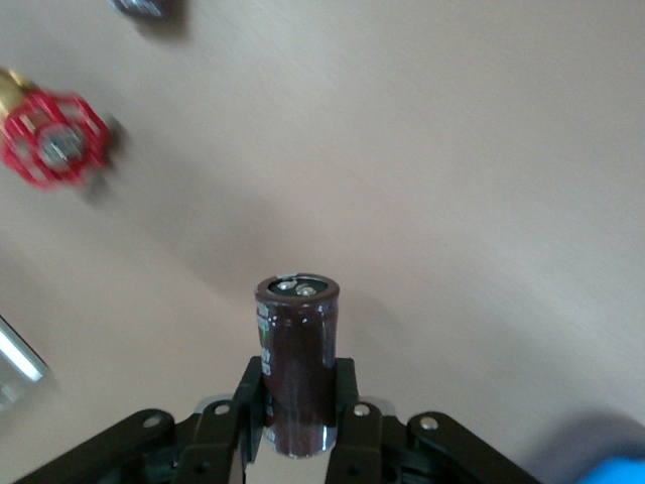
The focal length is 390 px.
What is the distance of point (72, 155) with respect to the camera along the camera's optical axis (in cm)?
19.9

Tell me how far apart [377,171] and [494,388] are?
0.496 ft

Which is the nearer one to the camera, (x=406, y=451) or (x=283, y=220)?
(x=406, y=451)

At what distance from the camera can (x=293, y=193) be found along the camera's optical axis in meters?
0.224

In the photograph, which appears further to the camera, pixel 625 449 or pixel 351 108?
pixel 625 449

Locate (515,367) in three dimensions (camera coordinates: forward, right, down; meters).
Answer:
(0.236, 0.115, 0.074)

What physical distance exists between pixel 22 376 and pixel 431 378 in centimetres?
26.0

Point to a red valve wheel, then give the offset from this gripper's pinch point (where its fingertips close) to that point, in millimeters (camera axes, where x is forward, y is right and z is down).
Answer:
(49, 141), offset (22, -122, -113)

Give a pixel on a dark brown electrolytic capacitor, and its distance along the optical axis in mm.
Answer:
[296, 363], 133 mm

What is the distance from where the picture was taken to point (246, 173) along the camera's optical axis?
223mm

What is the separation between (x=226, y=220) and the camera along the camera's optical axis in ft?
0.753

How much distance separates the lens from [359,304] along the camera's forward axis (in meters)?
0.234

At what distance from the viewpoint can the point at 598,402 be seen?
236 mm

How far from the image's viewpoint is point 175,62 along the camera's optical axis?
214 mm

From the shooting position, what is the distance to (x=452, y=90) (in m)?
0.206

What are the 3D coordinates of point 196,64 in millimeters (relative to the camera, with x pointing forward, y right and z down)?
(213, -71, -100)

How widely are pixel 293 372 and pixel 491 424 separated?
0.174 meters

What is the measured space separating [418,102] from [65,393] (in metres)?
0.293

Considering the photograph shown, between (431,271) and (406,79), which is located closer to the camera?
(406,79)
